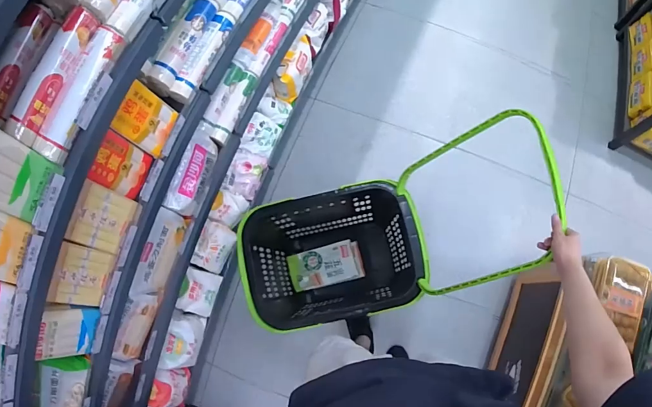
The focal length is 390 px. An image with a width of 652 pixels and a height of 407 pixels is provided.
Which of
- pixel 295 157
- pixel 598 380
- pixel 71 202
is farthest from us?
pixel 295 157

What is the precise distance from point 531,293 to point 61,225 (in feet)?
4.459

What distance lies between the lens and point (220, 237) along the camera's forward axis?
4.615 ft

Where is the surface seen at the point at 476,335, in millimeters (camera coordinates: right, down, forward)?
(603, 548, 1465)

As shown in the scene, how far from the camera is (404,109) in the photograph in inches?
65.70

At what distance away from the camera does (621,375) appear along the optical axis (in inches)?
13.01

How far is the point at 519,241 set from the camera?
59.23 inches

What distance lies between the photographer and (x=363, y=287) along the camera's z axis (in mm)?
1439

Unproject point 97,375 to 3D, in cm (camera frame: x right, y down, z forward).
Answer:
(-59.9, 42.2, 80.6)

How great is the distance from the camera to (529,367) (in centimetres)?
102.7

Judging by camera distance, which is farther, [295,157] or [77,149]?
[295,157]

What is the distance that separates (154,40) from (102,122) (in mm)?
188

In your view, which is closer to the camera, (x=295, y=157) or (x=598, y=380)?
(x=598, y=380)

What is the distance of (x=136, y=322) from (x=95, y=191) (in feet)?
1.539

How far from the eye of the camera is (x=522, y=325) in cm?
117.8

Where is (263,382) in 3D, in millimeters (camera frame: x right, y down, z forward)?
(-301, 787, 1612)

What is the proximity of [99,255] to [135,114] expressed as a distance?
1.043 ft

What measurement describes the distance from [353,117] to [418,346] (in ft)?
3.241

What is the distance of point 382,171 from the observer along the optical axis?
64.20 inches

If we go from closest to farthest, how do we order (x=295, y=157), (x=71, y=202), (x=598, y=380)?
(x=598, y=380) → (x=71, y=202) → (x=295, y=157)

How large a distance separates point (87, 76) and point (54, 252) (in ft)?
1.012

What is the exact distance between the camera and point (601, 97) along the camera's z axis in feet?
5.480
